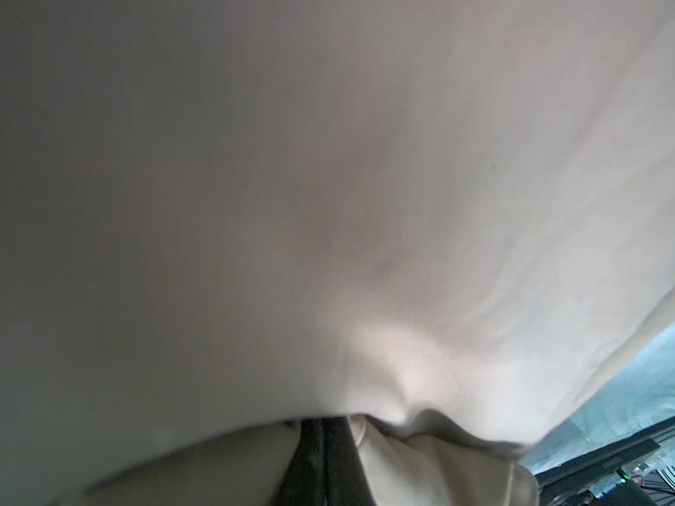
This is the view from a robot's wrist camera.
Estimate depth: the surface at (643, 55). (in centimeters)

Roughly 5.6cm.

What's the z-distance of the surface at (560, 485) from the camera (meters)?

It's roughly 0.298m from the lens.

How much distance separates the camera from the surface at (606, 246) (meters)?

About 0.075m from the camera.

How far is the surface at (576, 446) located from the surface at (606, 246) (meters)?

It's about 0.249m.

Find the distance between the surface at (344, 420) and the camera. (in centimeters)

Its depth is about 8.4cm.

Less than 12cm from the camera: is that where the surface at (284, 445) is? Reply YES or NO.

YES

